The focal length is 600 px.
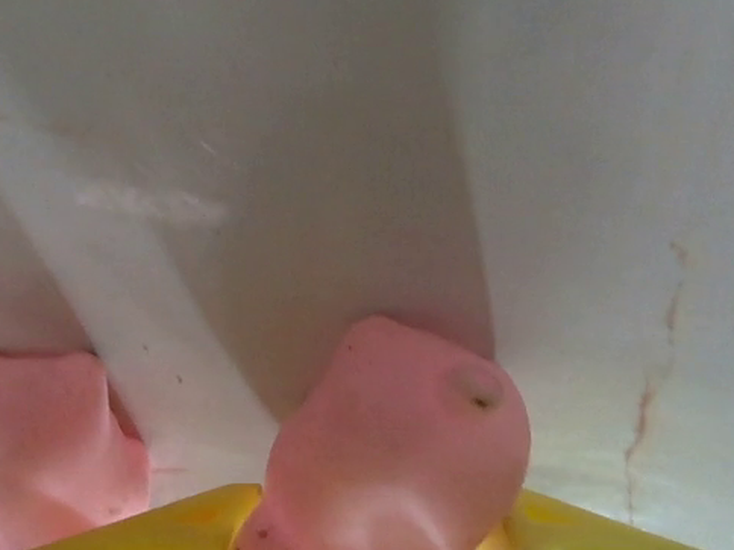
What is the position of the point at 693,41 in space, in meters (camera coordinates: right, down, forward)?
(0.034, -0.024, 0.063)

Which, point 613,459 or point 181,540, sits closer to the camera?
point 181,540

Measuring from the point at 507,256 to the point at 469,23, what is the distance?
2.8 centimetres

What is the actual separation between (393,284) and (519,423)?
0.024 m

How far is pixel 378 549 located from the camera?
0.070 m

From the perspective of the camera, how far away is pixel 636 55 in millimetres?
64

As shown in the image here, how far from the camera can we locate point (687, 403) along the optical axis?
85mm

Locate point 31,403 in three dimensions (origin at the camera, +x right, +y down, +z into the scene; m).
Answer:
(-0.045, 0.017, 0.079)

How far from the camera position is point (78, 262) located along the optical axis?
0.279 feet

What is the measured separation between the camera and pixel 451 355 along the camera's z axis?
0.239ft

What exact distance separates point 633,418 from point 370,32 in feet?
0.214

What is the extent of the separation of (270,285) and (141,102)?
28 millimetres

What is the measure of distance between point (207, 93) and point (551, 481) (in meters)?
0.077

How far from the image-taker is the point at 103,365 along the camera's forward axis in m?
0.093

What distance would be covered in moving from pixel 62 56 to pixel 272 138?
26 mm

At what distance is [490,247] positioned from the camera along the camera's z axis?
0.251 feet

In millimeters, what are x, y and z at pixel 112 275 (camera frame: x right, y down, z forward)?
(-37, 0, 85)

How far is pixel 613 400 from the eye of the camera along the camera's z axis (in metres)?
0.086

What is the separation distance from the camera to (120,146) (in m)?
0.076

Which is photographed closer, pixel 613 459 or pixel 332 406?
pixel 332 406
